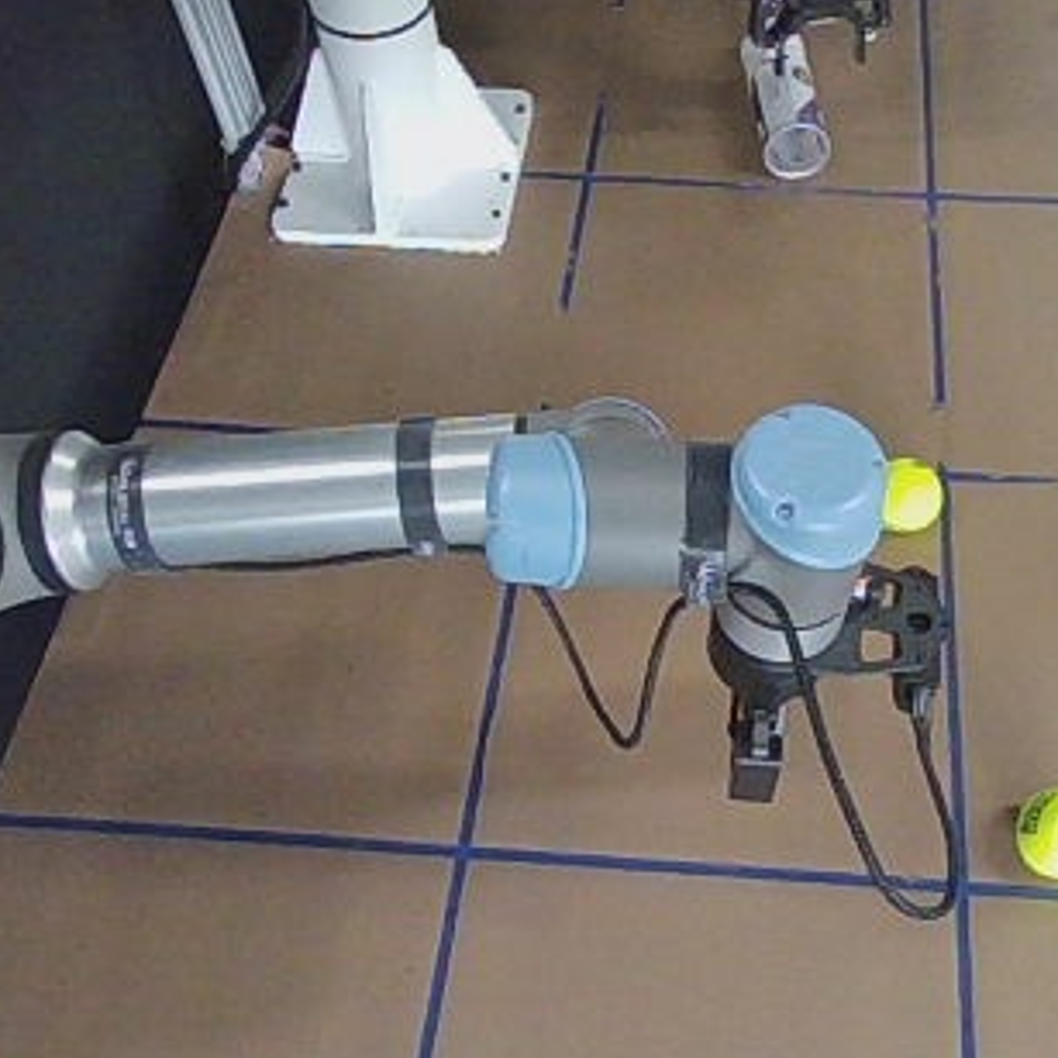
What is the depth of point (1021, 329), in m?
1.347
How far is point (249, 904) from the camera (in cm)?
99.7
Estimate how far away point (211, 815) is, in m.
1.039
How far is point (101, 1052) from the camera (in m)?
0.936
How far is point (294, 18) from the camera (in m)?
1.320
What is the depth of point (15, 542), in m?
0.706
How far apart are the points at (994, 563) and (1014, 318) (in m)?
0.314
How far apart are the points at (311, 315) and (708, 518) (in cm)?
88.0
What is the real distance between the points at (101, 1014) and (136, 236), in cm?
85.6
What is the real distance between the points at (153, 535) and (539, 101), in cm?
97.0
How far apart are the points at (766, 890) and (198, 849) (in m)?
0.457
